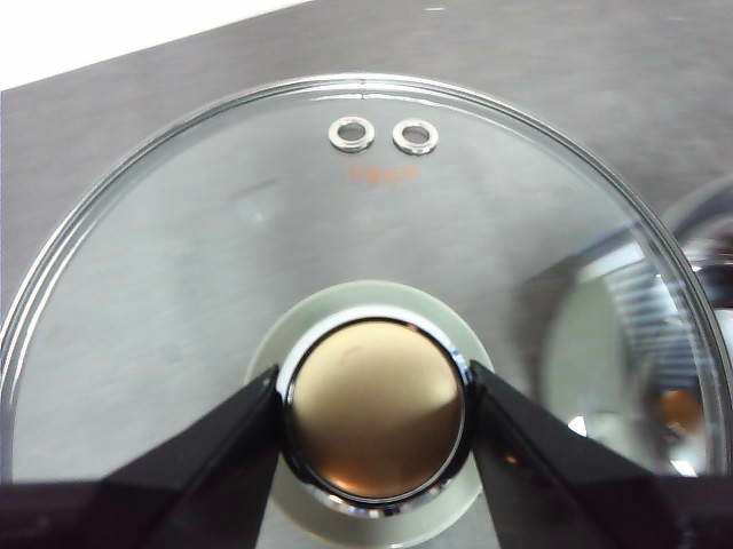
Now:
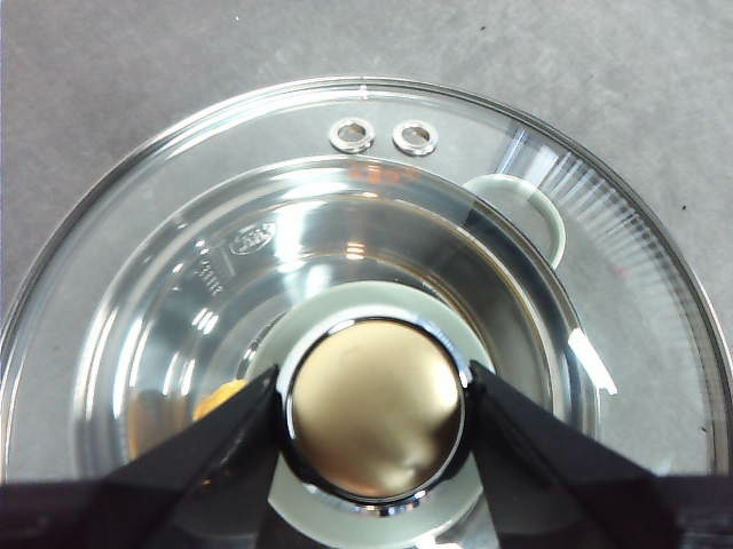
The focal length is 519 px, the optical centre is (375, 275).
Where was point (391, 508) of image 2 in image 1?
moved
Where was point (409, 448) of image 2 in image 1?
moved
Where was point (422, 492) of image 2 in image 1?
moved
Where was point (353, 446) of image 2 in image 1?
moved
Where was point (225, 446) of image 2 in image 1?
on the gripper
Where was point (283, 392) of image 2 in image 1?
moved
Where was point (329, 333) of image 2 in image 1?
moved
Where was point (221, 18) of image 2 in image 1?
[662, 17]
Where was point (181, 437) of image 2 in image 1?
on the gripper
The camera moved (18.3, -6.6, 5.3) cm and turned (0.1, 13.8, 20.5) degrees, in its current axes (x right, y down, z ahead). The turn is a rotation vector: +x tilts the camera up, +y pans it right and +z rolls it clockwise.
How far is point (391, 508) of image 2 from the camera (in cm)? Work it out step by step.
In image 1: it moved, so can't triangulate
Depth by eye ≈ 10.5 cm
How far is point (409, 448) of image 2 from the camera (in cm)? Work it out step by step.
In image 1: it moved, so can't triangulate
Depth by eye ≈ 10.5 cm
